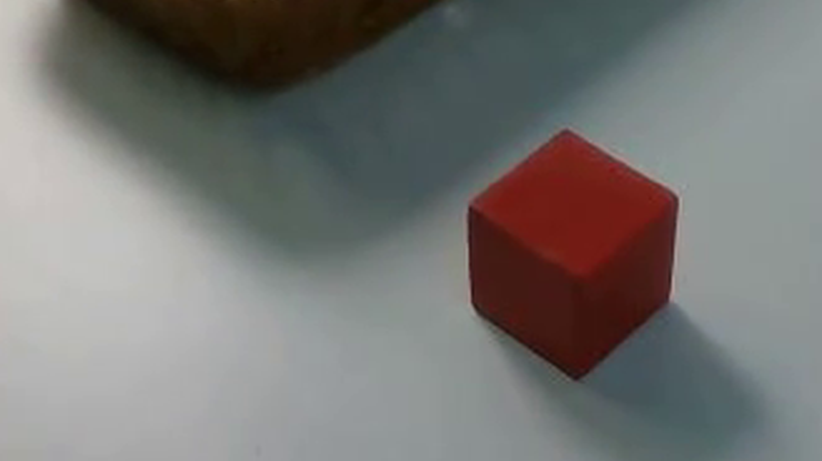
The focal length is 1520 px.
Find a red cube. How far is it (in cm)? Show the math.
Location: (575, 236)
Edge pixels: (513, 334), (628, 166)
Size in pixels = √((628 - 513)² + (334 - 166)²) = 204 px
True size ≈ 6.7 cm
Depth = focal length × true size / size in pixels = 1520 × 6.7 / 204 = 49.9 cm
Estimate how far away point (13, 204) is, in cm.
57.5
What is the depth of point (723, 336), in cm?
51.5
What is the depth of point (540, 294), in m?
0.488
